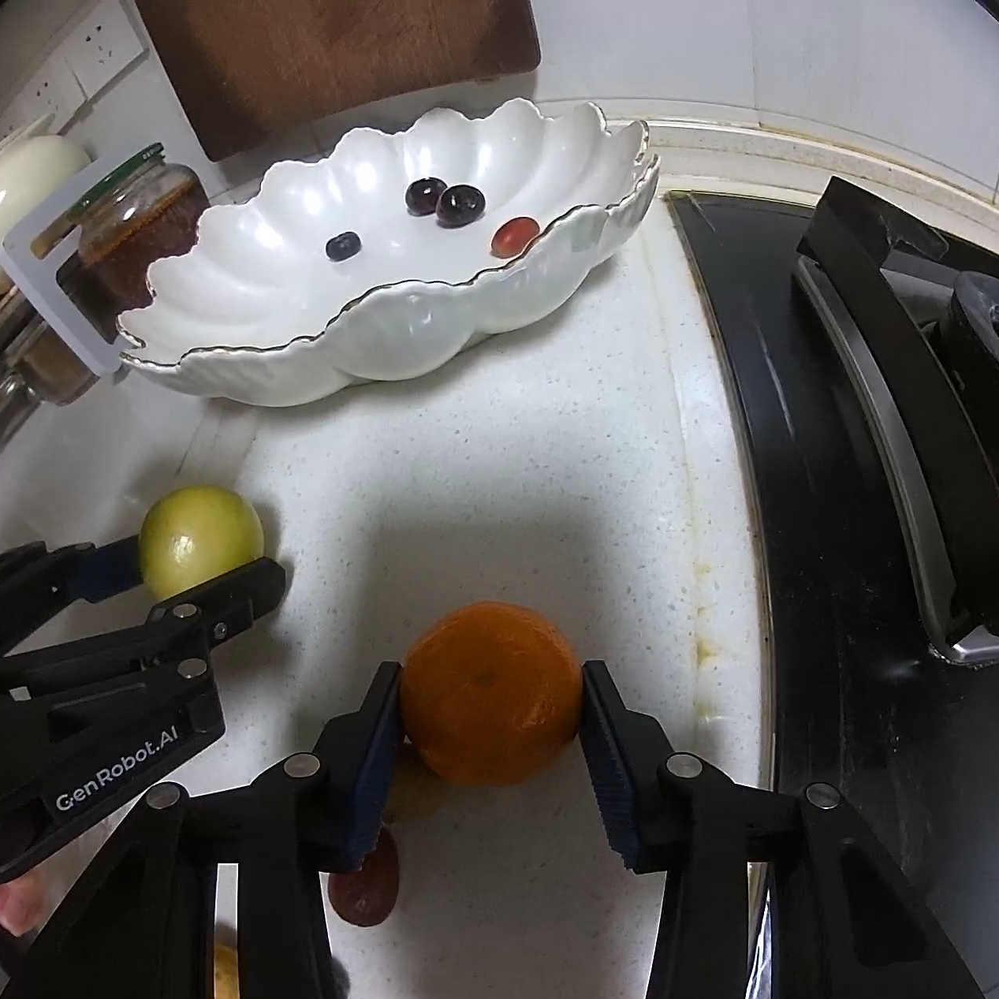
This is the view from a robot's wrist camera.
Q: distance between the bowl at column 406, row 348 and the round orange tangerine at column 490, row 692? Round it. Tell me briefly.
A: roughly 4 in
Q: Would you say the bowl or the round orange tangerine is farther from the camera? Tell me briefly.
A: The bowl.
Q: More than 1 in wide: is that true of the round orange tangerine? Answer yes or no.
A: Yes.
